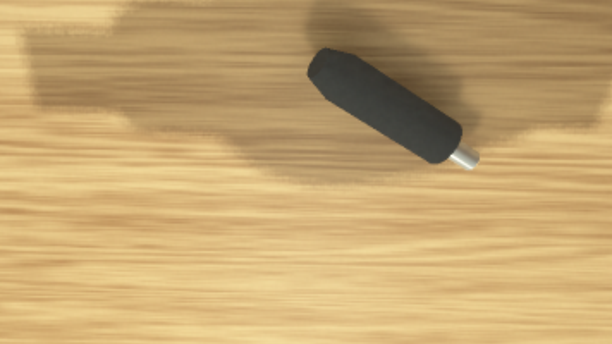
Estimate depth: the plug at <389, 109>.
Approximately 179 mm.
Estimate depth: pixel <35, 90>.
Approximately 184 mm.
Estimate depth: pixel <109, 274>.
Approximately 233 mm.
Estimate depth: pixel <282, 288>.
Approximately 240 mm.
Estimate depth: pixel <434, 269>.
Approximately 236 mm.
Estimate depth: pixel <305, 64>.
Approximately 183 mm.
